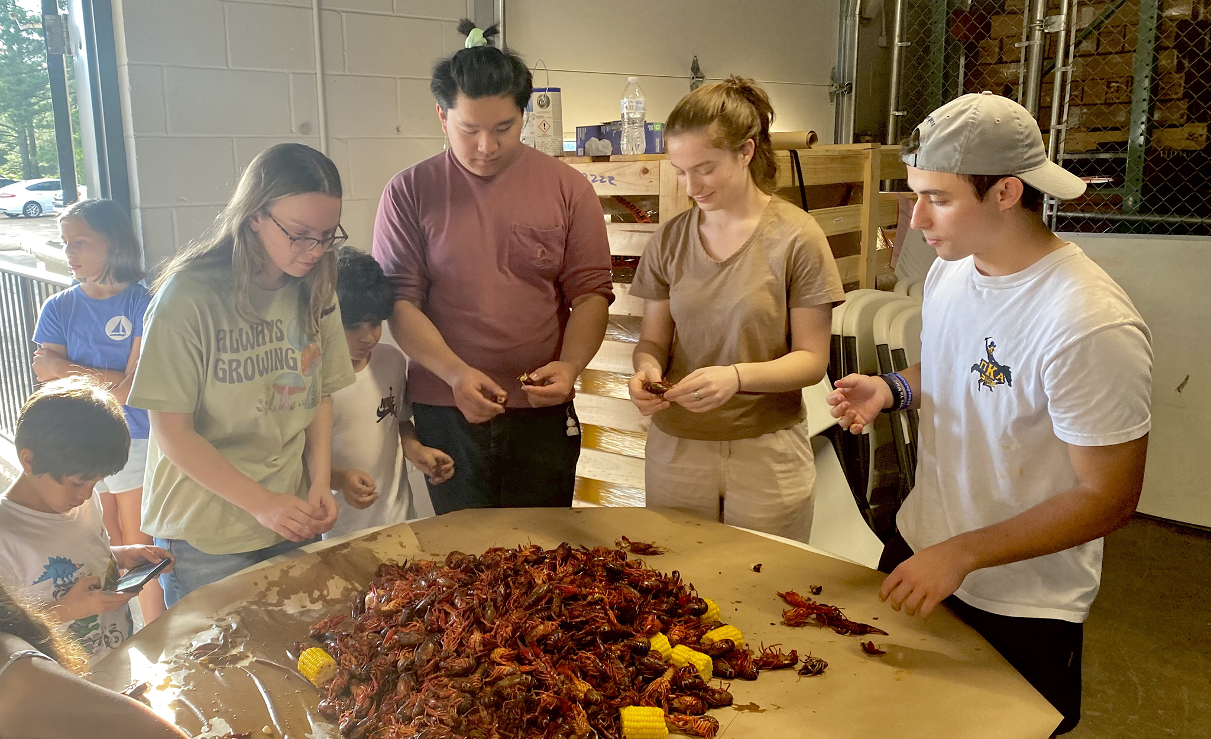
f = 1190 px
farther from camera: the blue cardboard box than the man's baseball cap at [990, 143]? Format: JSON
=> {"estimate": true}
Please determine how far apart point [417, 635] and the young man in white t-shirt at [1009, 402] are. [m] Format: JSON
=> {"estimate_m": 1.00}
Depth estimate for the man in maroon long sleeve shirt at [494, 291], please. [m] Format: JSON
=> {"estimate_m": 2.40}
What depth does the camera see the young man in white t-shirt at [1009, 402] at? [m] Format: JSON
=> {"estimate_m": 1.89}
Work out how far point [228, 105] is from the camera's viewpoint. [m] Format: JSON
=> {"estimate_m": 1.83}
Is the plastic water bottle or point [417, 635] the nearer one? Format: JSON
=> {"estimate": "point [417, 635]"}
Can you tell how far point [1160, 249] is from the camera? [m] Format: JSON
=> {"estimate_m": 4.33}
